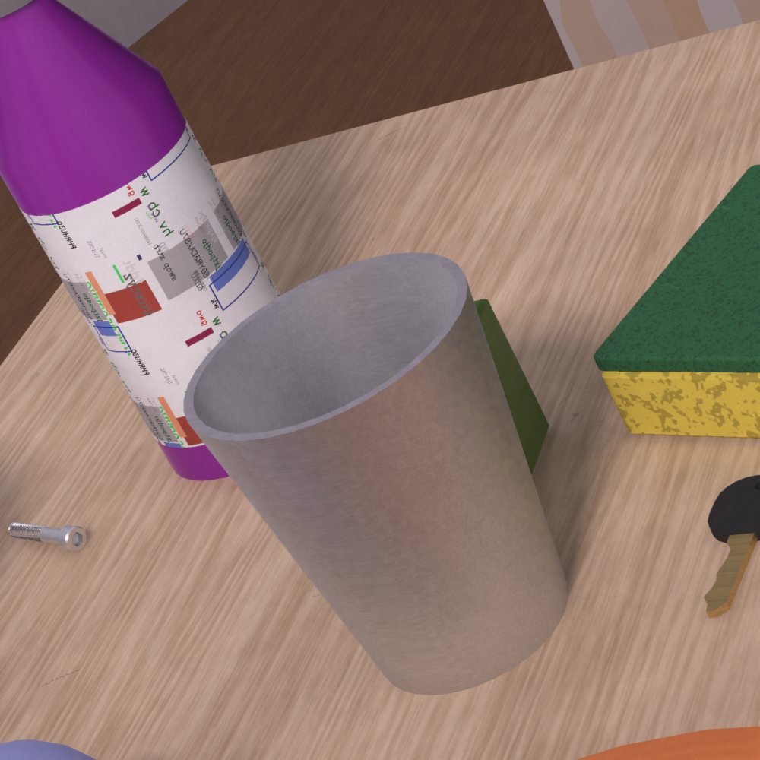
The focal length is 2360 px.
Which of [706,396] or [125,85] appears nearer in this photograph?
[706,396]

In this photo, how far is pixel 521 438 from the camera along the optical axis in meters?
0.740

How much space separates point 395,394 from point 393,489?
0.092 ft

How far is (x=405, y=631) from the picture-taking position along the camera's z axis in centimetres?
65.2

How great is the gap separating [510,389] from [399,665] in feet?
0.373

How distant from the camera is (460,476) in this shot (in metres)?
0.629

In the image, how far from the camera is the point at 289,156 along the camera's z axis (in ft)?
3.473

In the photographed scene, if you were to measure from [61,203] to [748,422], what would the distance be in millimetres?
240

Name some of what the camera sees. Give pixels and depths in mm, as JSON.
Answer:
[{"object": "cup", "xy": [389, 467], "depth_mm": 617}]

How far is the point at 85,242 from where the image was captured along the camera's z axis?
787 millimetres

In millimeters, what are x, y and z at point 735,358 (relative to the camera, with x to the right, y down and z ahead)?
(103, -6, 686)

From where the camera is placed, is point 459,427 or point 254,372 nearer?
point 459,427

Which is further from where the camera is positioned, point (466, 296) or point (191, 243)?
point (191, 243)

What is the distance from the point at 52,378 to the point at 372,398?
0.386 metres

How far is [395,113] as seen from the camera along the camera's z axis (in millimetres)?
3176

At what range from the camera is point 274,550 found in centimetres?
77.4

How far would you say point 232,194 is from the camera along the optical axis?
1.050 meters

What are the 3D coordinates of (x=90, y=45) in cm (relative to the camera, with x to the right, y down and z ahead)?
(-9.5, -11.0, 77.6)
